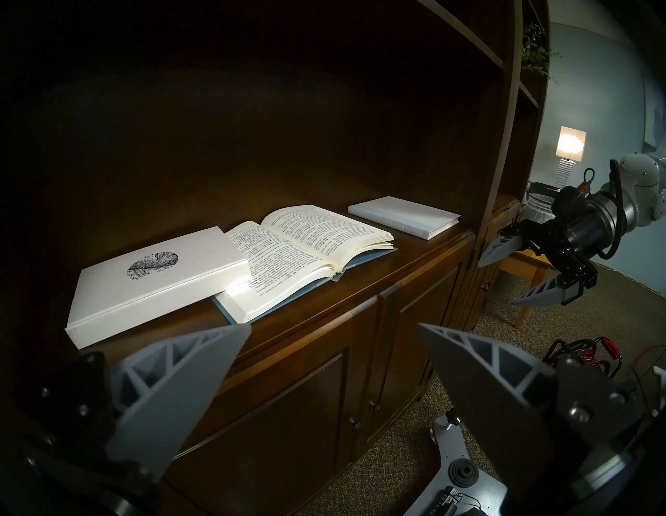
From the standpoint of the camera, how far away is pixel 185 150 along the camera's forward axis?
38.9 centimetres

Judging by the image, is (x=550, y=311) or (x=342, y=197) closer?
(x=342, y=197)

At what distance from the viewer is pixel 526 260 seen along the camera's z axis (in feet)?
4.058

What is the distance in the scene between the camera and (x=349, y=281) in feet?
1.307

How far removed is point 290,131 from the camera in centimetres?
50.6

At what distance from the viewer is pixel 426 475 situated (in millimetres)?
738

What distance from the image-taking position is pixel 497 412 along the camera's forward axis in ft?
0.204

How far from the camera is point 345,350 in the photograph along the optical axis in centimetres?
37.5

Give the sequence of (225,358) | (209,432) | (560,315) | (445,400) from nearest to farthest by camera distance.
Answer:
(225,358) → (209,432) → (445,400) → (560,315)

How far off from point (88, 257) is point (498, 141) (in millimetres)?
842

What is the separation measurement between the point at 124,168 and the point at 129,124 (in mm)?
68

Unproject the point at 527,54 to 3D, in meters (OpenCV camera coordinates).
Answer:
(0.723, -0.759, 0.710)

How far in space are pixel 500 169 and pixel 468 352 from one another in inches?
27.06

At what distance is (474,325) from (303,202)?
1.208 m

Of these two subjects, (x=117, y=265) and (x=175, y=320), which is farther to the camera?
(x=117, y=265)

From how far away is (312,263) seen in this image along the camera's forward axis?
373mm

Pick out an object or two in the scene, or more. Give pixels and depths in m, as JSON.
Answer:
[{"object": "closed plain white book", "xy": [404, 215], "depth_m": 0.638}]

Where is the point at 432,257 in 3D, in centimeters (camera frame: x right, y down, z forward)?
(20.4, -0.4, 50.8)
